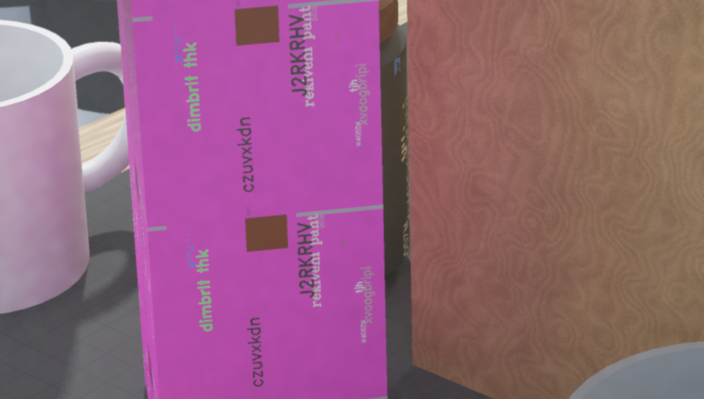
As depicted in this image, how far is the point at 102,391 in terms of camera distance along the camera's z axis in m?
0.824

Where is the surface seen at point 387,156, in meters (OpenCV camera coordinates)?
(0.011, -0.014, 0.852)

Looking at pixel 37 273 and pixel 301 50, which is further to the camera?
pixel 37 273

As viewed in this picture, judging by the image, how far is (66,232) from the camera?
872 mm

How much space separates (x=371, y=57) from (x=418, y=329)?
0.483ft

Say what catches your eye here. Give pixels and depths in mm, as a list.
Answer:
- mug (46, 162): 854 mm

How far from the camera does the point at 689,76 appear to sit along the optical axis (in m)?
0.714

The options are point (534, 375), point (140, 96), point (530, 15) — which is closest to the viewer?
point (140, 96)

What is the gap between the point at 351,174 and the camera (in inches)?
28.27

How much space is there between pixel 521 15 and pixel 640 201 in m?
0.063

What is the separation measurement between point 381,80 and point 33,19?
1628 mm

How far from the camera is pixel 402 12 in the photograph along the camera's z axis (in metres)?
1.071

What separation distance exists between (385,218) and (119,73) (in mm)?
111

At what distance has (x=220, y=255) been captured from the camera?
72.4 cm

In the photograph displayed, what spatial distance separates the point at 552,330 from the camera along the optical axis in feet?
2.581

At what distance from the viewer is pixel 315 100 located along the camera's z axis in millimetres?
706

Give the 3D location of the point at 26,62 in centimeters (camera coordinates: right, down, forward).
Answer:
(-11.1, -4.6, 89.3)

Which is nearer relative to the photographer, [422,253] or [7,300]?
[422,253]
